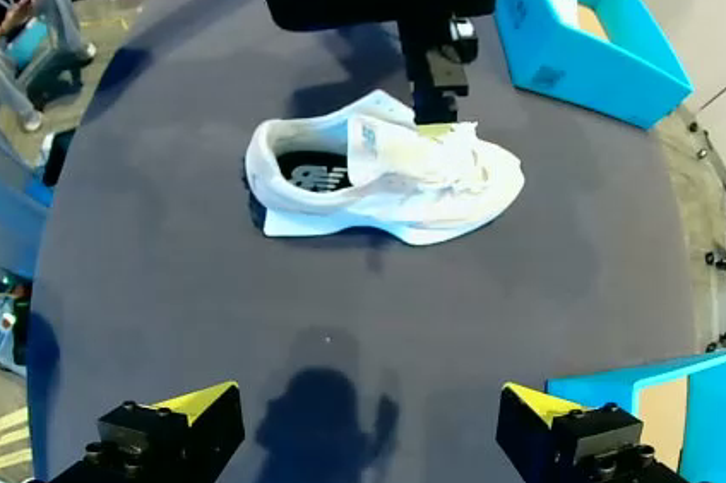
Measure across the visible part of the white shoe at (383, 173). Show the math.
Real size ≈ 12.2 cm
Edges: (380, 228), (388, 96)
Size in the image = sqrt((388 - 380)^2 + (228 - 96)^2) = 132 px
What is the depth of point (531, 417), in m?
0.094
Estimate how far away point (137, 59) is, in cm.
41.2
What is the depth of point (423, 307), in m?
0.368
